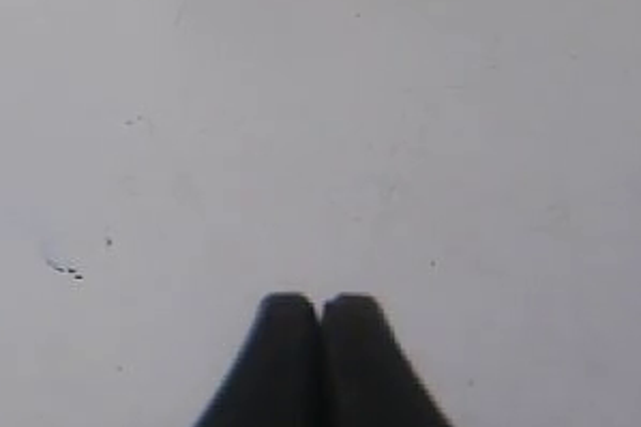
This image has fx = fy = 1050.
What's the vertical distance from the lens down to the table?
roughly 0.245 m
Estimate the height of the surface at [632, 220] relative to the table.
roughly 0.000 m
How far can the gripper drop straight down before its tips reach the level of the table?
roughly 0.147 m
